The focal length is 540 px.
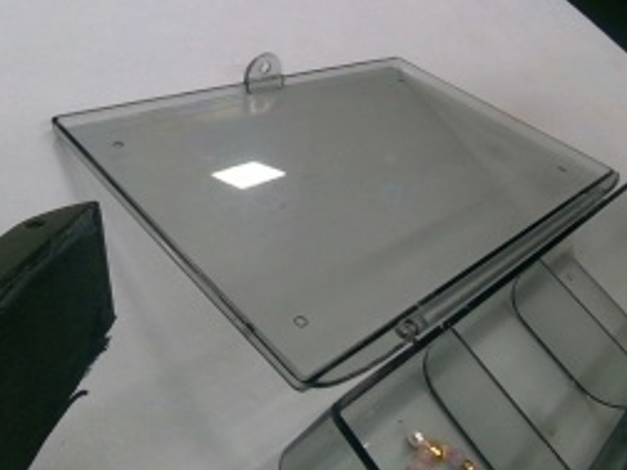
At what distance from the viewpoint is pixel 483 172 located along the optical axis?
260 mm

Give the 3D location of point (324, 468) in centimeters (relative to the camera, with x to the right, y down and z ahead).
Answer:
(0.3, 6.1, 14.4)

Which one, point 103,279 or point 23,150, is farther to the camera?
point 23,150

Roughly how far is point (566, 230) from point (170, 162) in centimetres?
13.7

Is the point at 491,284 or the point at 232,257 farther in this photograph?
the point at 232,257

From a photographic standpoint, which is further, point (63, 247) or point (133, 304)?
point (133, 304)

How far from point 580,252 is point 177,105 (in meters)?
0.19

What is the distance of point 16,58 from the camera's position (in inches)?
7.42

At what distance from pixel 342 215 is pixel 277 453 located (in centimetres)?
9.2

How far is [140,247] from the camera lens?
16.5 centimetres

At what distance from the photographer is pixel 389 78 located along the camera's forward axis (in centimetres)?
27.9

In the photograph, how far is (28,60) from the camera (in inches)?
7.49

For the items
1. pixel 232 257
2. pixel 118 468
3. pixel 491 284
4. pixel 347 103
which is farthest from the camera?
pixel 347 103

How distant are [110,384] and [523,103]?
28.7cm

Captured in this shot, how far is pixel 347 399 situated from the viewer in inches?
4.35

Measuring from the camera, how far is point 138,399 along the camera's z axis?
0.456 ft

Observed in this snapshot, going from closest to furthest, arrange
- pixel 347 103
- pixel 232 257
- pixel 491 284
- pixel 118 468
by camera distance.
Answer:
1. pixel 118 468
2. pixel 491 284
3. pixel 232 257
4. pixel 347 103

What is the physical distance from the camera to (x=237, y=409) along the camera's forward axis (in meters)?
0.15

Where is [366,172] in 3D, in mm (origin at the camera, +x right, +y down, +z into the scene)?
(23, -26, 227)

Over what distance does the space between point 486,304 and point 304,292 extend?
0.07 metres

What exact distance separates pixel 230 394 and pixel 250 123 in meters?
0.11

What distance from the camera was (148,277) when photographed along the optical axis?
160 mm

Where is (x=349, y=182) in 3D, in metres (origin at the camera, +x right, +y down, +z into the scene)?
(0.015, -0.021, 0.220)
